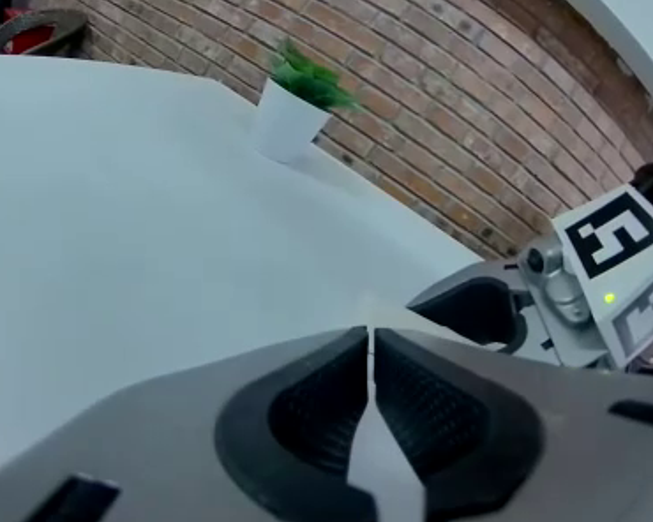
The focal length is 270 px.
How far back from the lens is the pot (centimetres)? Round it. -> 33 cm.
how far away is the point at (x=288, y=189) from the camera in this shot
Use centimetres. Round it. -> 33 cm.
